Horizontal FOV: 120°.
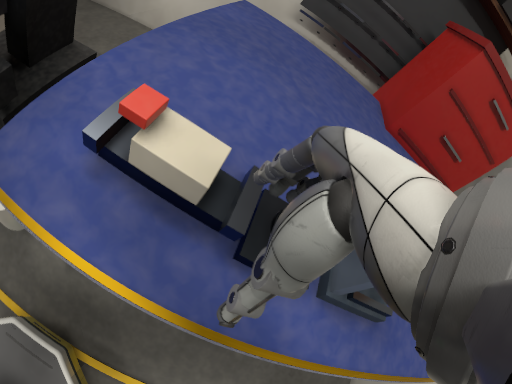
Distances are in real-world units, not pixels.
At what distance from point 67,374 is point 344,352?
89.5 centimetres

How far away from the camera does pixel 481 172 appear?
1.057 meters

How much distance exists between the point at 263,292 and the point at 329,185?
0.212ft

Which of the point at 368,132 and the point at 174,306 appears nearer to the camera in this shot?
the point at 174,306

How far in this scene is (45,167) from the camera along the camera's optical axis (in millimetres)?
299

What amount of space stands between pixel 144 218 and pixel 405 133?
127.3 cm

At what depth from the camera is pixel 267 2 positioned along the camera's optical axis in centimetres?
152.5

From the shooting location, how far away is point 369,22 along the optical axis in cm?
127.4

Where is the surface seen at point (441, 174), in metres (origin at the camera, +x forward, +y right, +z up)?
(1.196, 1.131, 0.107)

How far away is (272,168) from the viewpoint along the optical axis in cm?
18.8

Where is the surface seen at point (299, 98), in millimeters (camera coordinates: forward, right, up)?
(786, 148, 319)

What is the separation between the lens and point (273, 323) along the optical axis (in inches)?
15.23

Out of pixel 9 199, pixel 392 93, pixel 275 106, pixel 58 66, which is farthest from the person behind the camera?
pixel 392 93

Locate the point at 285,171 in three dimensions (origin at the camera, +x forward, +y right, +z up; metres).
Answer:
(0.179, 0.022, 0.015)

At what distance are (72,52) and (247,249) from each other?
5.033 feet

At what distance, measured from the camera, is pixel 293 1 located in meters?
1.467

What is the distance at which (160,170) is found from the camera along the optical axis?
334 millimetres

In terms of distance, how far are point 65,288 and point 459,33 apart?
2.365 metres

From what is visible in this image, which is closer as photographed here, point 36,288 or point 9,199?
point 9,199

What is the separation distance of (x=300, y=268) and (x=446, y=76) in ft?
4.258

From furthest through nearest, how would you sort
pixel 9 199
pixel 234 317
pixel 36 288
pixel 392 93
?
pixel 392 93 > pixel 36 288 > pixel 9 199 > pixel 234 317

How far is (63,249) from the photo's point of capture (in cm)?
26.9

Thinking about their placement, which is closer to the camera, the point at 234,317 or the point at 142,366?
the point at 234,317
